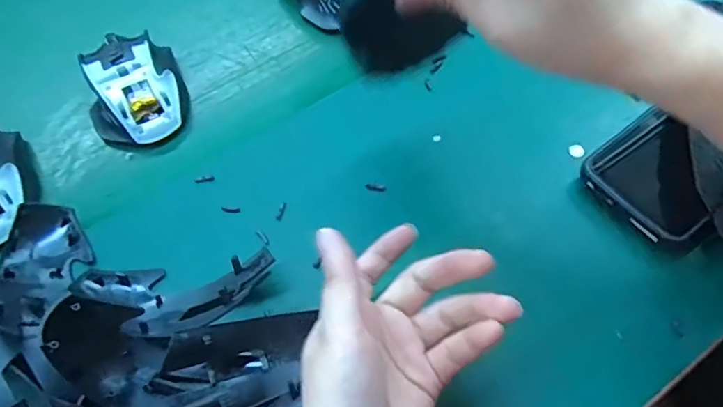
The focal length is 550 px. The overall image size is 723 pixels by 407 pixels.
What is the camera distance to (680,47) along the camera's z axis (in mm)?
233

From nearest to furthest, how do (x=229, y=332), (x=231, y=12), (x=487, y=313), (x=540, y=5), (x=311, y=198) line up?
(x=540, y=5), (x=487, y=313), (x=229, y=332), (x=311, y=198), (x=231, y=12)

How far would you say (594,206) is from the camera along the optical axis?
381 mm

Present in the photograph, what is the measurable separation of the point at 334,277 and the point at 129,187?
0.217 m

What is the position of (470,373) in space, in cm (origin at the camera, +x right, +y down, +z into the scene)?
(7.1, 11.1, 36.1)

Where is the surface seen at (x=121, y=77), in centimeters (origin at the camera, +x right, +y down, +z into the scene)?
(-18.4, -9.6, 42.2)

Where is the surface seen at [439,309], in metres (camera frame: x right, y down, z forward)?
(0.040, 0.055, 0.283)

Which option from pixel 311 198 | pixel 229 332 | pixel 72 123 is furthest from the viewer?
pixel 72 123

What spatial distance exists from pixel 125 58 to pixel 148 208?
0.129 metres

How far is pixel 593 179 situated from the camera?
368 millimetres

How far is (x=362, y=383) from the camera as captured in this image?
0.241 metres

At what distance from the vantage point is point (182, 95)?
439 mm

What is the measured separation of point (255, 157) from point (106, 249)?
11.9cm

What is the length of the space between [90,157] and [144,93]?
0.212 ft

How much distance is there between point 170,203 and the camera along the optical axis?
38.9 cm

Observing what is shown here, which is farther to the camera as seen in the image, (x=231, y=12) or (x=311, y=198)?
(x=231, y=12)

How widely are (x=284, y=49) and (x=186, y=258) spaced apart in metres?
0.206

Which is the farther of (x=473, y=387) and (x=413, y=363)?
(x=473, y=387)

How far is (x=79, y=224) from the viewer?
38.1 cm

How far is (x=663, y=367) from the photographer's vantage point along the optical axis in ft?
1.154

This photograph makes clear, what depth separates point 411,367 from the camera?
10.94 inches

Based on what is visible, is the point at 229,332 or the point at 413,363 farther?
the point at 229,332

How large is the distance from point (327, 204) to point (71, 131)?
0.224 meters
